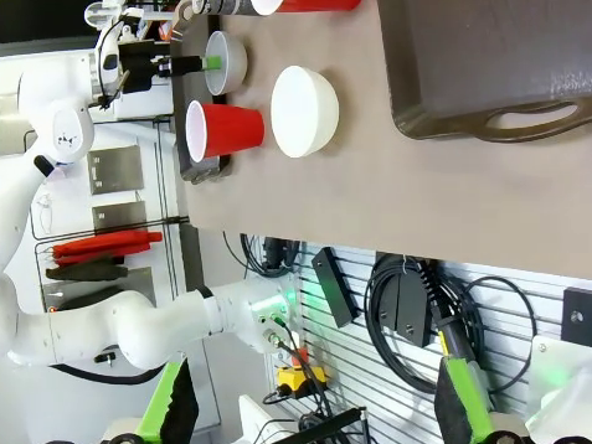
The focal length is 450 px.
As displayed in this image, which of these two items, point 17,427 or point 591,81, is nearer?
point 591,81

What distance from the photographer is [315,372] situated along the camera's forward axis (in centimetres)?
95.2

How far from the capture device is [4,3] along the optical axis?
3.675 m

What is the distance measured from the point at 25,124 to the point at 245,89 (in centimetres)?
403.6

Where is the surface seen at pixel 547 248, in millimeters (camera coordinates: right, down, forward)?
(203, 20, 324)

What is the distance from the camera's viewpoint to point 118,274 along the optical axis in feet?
13.404

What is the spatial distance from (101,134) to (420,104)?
4141 millimetres

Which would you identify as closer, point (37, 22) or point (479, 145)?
point (479, 145)

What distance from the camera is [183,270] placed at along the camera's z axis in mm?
4402

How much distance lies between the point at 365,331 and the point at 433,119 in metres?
0.494

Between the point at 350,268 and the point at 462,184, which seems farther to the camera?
the point at 350,268

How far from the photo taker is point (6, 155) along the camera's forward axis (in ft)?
12.254

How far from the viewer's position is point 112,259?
4067 mm

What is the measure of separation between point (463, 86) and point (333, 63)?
0.210 meters

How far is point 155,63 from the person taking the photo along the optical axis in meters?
0.695

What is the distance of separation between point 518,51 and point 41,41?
4.890 m

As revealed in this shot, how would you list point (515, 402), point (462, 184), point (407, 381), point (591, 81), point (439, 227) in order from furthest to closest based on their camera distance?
point (407, 381), point (515, 402), point (439, 227), point (462, 184), point (591, 81)

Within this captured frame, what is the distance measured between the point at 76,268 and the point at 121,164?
107.8 centimetres

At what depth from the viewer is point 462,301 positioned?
0.583 m

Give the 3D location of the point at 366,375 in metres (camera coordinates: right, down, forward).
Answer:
(0.134, 0.291, 0.817)

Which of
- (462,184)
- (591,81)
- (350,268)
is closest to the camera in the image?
(591,81)

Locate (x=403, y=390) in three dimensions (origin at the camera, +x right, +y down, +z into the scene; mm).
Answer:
(186, 289, 724)

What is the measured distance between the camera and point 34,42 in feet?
12.683
